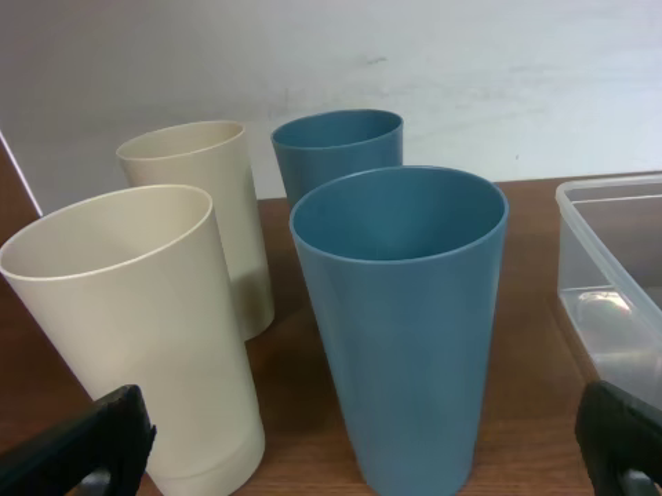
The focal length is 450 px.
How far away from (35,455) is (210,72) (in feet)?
1.901

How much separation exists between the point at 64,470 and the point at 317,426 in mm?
245

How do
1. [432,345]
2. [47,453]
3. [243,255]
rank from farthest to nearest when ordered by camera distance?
[243,255] → [432,345] → [47,453]

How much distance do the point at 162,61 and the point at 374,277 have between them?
53.8 centimetres

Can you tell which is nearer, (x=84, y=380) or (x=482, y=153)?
(x=84, y=380)

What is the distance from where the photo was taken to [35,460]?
0.067m

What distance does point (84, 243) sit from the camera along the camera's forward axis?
0.244m

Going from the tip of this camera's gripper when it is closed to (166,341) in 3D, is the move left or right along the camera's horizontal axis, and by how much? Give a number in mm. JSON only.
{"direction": "left", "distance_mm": 79}

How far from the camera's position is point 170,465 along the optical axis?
0.788ft

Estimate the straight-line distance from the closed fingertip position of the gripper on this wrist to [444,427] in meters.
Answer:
0.131

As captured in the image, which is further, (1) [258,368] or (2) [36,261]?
(1) [258,368]

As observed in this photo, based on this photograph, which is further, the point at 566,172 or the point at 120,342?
the point at 566,172

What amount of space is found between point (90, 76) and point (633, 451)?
69.0cm

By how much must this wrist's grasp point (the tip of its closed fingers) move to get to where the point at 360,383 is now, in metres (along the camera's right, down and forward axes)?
(0.006, 0.026, 0.101)

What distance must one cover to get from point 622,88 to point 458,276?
0.522m

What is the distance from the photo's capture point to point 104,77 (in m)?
0.600

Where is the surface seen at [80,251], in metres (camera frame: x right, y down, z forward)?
(-0.129, 0.002, 0.243)

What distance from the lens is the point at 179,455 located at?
237 mm

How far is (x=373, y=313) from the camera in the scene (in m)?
0.168

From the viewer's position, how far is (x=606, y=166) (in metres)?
0.571

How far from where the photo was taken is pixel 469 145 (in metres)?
0.583

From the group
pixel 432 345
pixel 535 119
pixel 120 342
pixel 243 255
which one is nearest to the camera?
pixel 432 345

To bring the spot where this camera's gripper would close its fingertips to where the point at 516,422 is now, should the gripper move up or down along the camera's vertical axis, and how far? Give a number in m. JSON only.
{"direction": "down", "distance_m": 0.078}

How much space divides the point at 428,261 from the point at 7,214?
704 millimetres

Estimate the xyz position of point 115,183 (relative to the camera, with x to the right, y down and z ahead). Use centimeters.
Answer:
(-31.2, -9.4, 67.9)

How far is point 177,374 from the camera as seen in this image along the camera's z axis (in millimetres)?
212

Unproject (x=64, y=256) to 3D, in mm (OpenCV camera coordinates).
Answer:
(-133, 4, 235)
